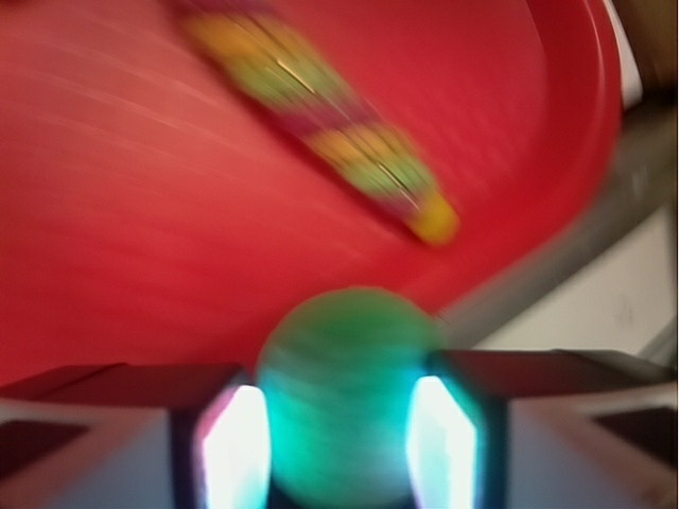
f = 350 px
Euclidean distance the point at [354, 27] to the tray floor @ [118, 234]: 10 cm
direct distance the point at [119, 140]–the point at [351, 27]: 8 cm
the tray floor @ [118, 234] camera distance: 10 cm
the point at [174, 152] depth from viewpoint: 10 cm
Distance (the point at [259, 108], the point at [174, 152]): 3 cm
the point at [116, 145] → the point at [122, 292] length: 4 cm
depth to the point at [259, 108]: 11 cm
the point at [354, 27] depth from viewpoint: 11 cm
